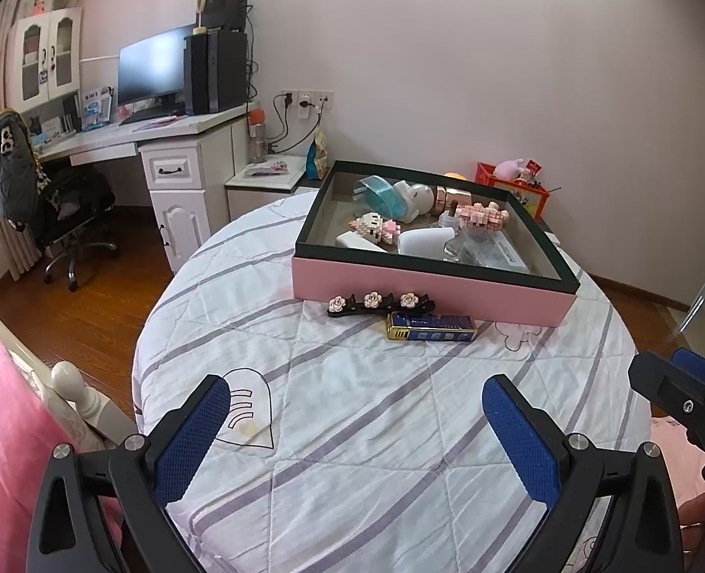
- Camera distance of the round table seen at (x=360, y=458)?
- ~16.8 cm
- Given pixel (x=492, y=386) and pixel (x=600, y=183), return the one closer to the camera.
- Pixel (x=492, y=386)
- distance from camera to pixel (x=553, y=438)?
- ~6.4 cm
